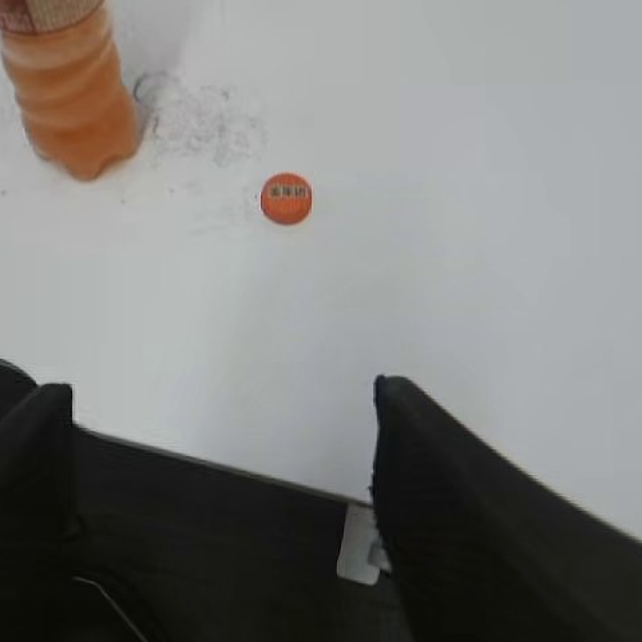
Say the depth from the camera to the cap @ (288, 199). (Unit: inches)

Its depth is about 14.3 in.

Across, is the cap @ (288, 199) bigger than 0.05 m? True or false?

False.

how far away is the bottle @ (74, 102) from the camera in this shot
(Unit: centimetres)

It's about 32.4 cm away.

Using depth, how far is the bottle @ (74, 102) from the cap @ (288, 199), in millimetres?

roughly 123 mm

